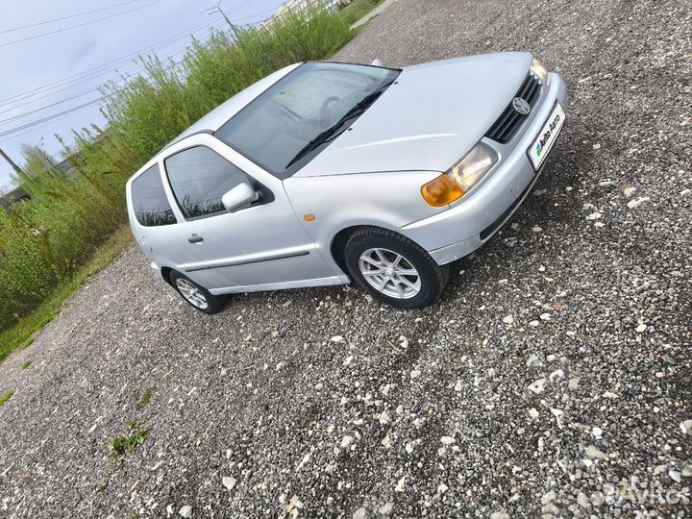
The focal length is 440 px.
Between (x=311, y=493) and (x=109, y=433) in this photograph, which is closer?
(x=311, y=493)

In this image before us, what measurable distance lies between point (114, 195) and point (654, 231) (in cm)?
1117

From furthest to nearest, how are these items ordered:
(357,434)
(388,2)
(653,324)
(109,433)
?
(388,2)
(109,433)
(357,434)
(653,324)

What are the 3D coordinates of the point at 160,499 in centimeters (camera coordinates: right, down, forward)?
(-137, 176, 327)

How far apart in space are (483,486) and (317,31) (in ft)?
55.7

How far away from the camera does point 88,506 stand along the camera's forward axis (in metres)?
3.64

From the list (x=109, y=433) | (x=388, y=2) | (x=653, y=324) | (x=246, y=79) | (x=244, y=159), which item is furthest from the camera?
(x=388, y=2)

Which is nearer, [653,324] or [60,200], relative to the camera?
[653,324]

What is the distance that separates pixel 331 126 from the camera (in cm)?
343

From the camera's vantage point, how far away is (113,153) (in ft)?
36.3

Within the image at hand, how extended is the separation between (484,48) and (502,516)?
7960mm

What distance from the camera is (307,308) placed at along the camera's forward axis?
13.6 ft

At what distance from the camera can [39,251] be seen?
31.9 ft

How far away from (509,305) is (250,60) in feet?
43.2

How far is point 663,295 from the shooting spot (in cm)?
247

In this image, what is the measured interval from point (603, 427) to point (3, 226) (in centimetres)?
1274

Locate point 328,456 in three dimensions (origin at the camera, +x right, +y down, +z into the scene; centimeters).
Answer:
(-11, 125, 281)

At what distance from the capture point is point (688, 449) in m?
1.86

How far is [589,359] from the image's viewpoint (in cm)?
239

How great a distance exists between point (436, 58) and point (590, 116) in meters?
5.66

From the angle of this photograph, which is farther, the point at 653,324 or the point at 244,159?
the point at 244,159

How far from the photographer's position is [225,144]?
3480 millimetres

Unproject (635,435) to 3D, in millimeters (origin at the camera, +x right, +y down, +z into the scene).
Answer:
(1305, 794, 1999)
